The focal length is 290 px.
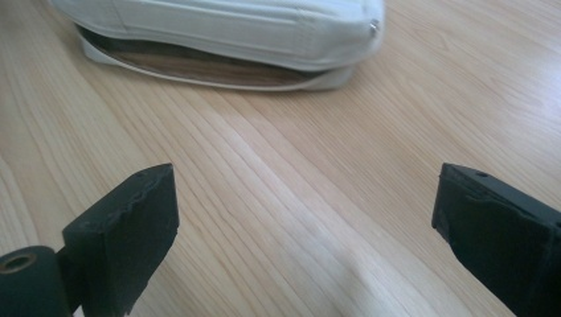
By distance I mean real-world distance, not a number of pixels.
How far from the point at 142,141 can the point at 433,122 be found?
191 mm

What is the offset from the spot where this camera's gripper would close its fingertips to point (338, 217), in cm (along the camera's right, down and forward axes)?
(2.3, 2.6, 4.7)

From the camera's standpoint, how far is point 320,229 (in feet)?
0.51

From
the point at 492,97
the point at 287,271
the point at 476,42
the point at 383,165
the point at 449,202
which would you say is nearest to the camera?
the point at 449,202

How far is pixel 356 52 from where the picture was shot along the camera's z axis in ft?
0.58

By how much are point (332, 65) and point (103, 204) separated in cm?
15.4

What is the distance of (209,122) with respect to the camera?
0.19 metres

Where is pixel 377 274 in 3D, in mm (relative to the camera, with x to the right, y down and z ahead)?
(50, 59, 145)

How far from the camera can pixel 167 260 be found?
148 mm

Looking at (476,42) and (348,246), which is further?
(476,42)

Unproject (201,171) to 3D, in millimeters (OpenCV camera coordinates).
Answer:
(-47, 8, 173)

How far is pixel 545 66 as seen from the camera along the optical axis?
215mm

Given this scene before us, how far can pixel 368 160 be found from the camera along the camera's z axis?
0.580 ft

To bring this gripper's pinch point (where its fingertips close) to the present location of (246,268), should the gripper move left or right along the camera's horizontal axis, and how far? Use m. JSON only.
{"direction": "left", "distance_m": 0.026}

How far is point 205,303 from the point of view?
138 millimetres

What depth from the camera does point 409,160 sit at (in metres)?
0.18

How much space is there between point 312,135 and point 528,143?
138 mm

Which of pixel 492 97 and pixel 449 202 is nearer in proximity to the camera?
pixel 449 202

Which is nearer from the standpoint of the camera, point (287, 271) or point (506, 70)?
point (287, 271)

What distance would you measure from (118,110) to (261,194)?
0.12 m

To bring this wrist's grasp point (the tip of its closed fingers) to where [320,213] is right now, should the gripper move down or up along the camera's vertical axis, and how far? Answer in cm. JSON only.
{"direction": "down", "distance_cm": 2.4}

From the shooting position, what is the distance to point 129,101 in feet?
0.66

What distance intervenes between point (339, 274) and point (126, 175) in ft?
0.44

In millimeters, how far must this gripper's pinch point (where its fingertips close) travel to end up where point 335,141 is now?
77

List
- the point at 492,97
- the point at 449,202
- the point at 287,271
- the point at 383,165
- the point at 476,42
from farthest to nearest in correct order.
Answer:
the point at 476,42 > the point at 492,97 > the point at 383,165 > the point at 287,271 > the point at 449,202

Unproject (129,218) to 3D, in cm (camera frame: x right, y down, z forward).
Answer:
(-3.5, 1.4, 6.6)

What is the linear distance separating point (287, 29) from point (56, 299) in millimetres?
159
